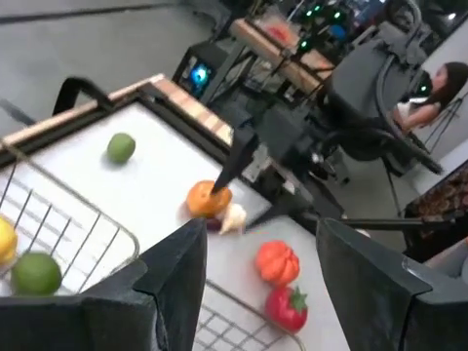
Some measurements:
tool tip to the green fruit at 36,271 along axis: 7.5 inches
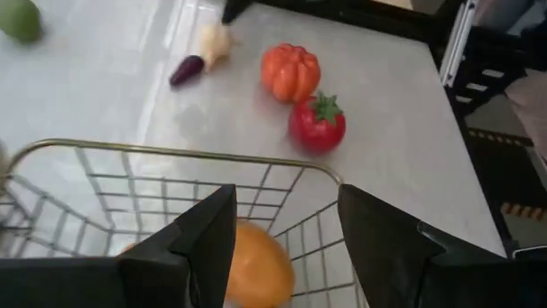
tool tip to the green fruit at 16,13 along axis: 11.1 inches
